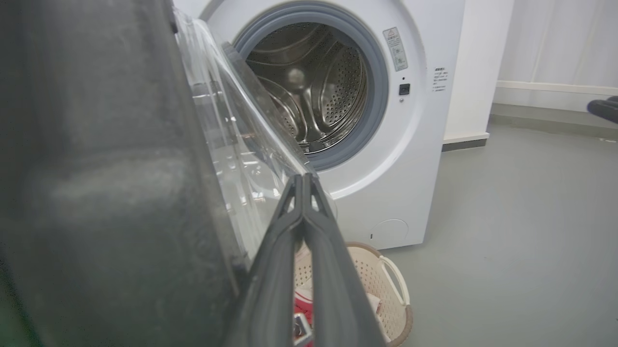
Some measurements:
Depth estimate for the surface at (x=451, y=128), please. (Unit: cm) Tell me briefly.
Roughly 118.5 centimeters.
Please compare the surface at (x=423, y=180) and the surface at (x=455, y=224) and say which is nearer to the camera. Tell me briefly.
The surface at (x=423, y=180), by the look of it.
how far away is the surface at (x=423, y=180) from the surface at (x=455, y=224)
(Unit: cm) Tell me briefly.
Approximately 33.3 centimeters.
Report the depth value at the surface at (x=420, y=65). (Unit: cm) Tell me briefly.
I'd say 47.1 centimeters.
